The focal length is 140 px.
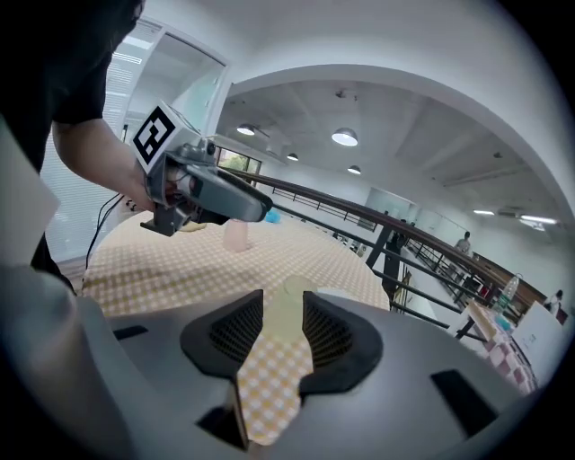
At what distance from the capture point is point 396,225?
77.7cm

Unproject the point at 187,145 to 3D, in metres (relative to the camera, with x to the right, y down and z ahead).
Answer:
(-0.114, -0.095, 0.125)

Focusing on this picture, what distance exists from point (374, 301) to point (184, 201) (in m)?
0.49

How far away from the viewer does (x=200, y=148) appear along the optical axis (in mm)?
147

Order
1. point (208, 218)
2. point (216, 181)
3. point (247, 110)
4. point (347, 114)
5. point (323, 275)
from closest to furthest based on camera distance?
point (216, 181) < point (208, 218) < point (323, 275) < point (347, 114) < point (247, 110)

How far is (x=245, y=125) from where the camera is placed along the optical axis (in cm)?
328.1

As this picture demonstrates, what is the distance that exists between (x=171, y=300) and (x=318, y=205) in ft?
22.96

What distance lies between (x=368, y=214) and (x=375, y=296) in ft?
2.23

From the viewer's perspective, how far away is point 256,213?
132 millimetres

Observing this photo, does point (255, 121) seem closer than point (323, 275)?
No

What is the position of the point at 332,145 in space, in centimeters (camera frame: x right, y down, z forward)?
(213.6, -366.0, 533.6)

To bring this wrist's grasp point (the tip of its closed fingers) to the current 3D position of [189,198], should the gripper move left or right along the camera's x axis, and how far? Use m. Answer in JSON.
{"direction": "left", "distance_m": 0.095}

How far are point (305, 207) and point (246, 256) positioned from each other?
274.81 inches

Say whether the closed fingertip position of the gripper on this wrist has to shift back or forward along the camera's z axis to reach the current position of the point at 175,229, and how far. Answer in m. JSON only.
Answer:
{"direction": "forward", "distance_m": 0.048}

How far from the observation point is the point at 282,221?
80.7cm

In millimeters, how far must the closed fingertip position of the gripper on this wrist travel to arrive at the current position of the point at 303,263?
341

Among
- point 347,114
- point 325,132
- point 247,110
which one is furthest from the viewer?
point 325,132

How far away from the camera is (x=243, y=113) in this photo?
3.85m

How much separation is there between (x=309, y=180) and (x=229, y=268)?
279.66 inches

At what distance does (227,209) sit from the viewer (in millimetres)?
126

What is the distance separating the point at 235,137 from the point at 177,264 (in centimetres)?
554.5

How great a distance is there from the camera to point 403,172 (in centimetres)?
443.2

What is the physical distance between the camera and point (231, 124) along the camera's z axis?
12.853ft

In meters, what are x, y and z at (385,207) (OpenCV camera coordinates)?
(4.717, -0.898, 5.472)

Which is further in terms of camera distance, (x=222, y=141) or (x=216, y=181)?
(x=222, y=141)

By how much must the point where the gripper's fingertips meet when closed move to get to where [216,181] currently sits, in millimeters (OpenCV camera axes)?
(-60, -99, 16)
